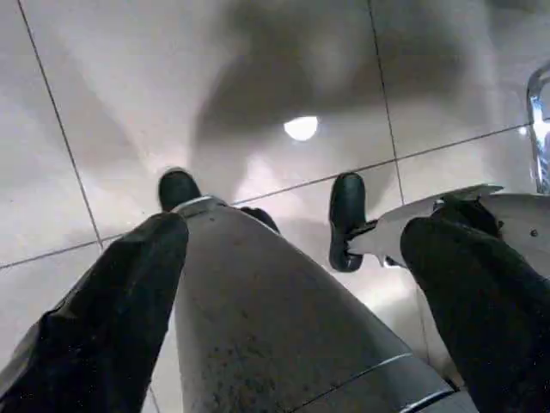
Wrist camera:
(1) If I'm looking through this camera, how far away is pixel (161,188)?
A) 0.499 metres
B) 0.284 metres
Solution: A)
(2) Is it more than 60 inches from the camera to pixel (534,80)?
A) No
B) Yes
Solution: A)
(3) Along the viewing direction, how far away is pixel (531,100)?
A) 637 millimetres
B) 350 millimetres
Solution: A)
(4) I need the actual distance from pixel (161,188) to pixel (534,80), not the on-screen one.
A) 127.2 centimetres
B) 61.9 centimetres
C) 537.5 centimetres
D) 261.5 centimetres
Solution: B)
